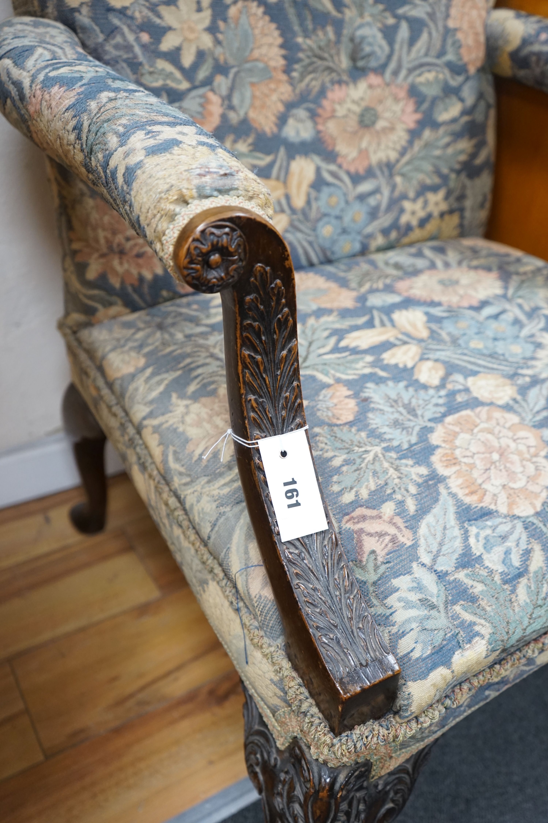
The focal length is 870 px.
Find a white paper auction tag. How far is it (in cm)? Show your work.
Pixel: (292, 485)
Edge pixels: (281, 434), (304, 535)
Span in pixels = √((304 - 281)² + (535 - 434)²) = 104 px
Real span ≈ 6.9 cm
Depth = focal length · real span / span in pixels = 870 · 6.9 / 104 = 57.7 cm
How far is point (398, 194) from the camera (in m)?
1.02
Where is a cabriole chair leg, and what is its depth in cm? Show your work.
Pixel: (87, 462)
Edge pixels: (72, 383), (95, 531)
Span in pixels = √((95 - 72)² + (531 - 383)²) = 150 px
Real span ≈ 18.9 cm
Depth = focal length · real span / span in pixels = 870 · 18.9 / 150 = 109.6 cm
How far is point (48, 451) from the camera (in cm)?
124.6
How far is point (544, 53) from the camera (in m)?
0.96
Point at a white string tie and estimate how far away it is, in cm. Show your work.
Pixel: (237, 440)
Edge pixels: (202, 454), (307, 426)
Span in pixels = √((307 - 202)² + (454 - 426)²) = 109 px
Real span ≈ 7.2 cm
Depth = focal length · real span / span in pixels = 870 · 7.2 / 109 = 57.5 cm
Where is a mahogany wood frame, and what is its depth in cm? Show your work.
Pixel: (268, 412)
Edge pixels: (219, 211), (351, 725)
Span in pixels = √((351 - 219)² + (725 - 211)²) = 531 px
Real span ≈ 34.3 cm
Depth = focal length · real span / span in pixels = 870 · 34.3 / 531 = 56.2 cm
